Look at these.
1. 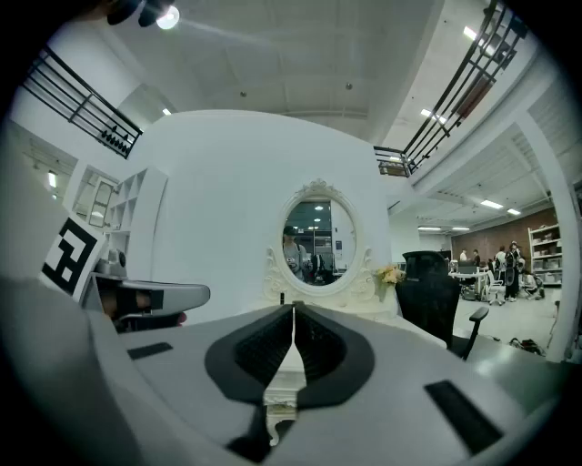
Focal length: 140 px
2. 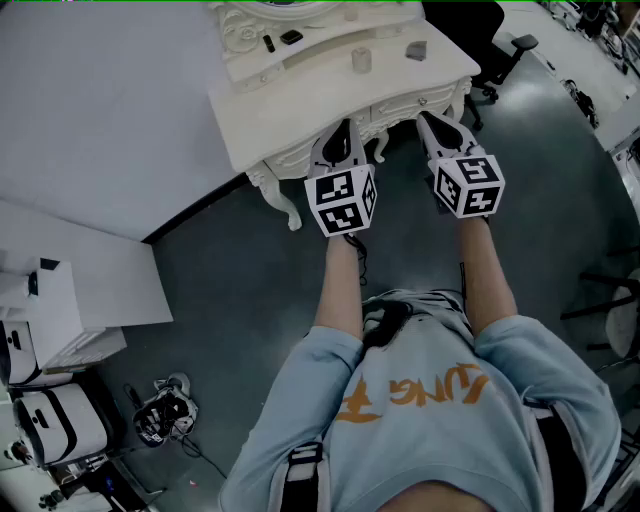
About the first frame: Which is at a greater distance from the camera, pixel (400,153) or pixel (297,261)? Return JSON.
{"estimate": "pixel (400,153)"}
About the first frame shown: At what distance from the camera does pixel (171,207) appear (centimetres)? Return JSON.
{"estimate_cm": 100.4}
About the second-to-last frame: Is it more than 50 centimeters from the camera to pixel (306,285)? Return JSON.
{"estimate": true}
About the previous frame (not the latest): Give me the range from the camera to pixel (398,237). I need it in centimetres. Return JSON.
{"estimate_cm": 339.9}
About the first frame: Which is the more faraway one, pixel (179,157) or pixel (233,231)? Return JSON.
{"estimate": "pixel (179,157)"}
